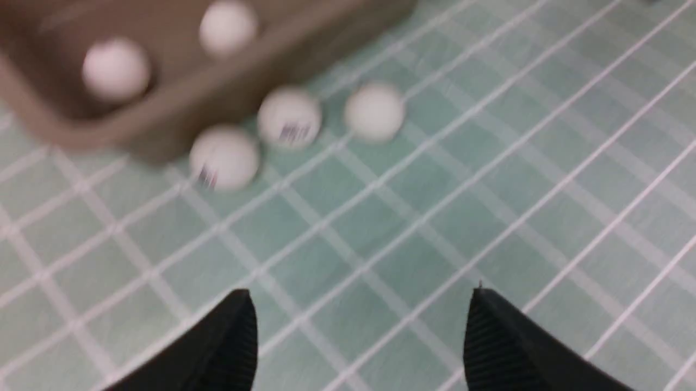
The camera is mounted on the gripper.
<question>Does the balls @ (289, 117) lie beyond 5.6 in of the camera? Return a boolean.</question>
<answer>true</answer>
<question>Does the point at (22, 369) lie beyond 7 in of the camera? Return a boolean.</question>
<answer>true</answer>
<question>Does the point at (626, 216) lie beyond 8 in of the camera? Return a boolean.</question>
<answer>true</answer>
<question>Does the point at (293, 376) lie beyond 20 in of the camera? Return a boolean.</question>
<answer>false</answer>
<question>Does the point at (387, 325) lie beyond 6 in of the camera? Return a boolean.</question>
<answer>true</answer>
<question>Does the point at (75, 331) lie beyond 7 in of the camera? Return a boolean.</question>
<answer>true</answer>
